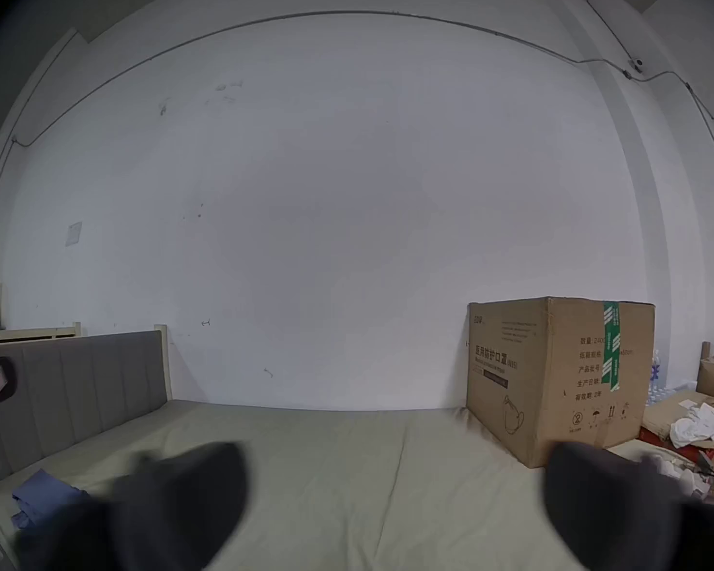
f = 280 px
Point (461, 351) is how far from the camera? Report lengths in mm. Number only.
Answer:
1155
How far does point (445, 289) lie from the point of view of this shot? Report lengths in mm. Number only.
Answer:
1183
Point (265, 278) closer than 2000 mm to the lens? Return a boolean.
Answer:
True
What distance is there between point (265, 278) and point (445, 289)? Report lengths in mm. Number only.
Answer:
808
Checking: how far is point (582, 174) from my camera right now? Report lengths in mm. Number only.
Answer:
1216
